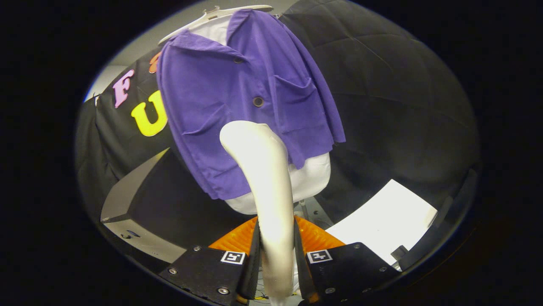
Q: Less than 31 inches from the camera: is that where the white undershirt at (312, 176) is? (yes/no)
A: Yes
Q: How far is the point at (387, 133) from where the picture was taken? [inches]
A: Roughly 19.6 inches from the viewpoint.
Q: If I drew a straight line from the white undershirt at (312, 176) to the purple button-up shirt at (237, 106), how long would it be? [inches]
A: Somewhere around 10.8 inches.
